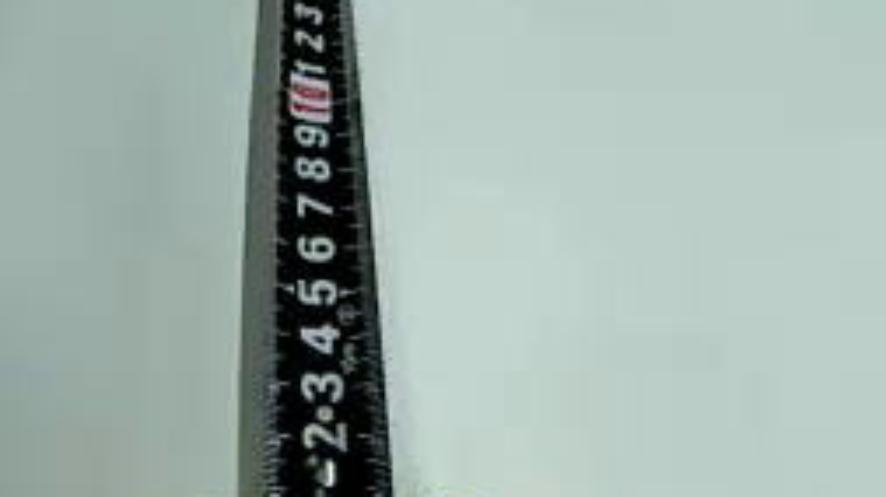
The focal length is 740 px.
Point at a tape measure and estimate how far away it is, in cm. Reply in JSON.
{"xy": [323, 495], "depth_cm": 12.3}
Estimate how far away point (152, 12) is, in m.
0.20
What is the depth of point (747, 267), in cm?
16.9
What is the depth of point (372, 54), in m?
0.20
